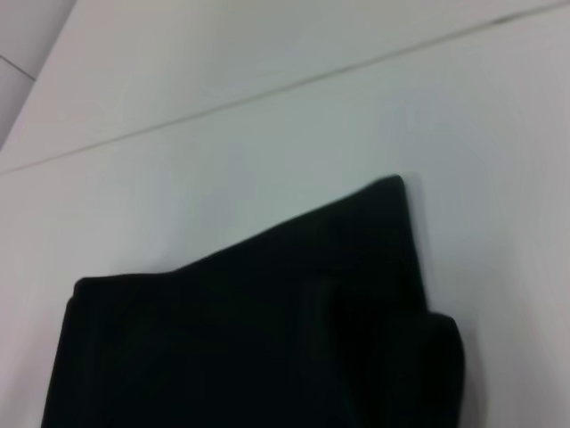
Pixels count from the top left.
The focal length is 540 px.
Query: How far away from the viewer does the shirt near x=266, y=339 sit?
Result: The camera is 0.300 meters from the shirt near x=266, y=339.
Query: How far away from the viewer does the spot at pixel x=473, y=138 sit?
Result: The camera is 0.294 meters from the spot at pixel x=473, y=138.
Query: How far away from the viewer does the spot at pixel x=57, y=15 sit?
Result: The camera is 0.855 meters from the spot at pixel x=57, y=15.
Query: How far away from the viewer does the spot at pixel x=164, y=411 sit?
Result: The camera is 0.321 meters from the spot at pixel x=164, y=411.
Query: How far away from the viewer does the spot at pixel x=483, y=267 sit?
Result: The camera is 0.257 meters from the spot at pixel x=483, y=267.
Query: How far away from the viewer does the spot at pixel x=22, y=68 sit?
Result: The camera is 0.815 meters from the spot at pixel x=22, y=68.
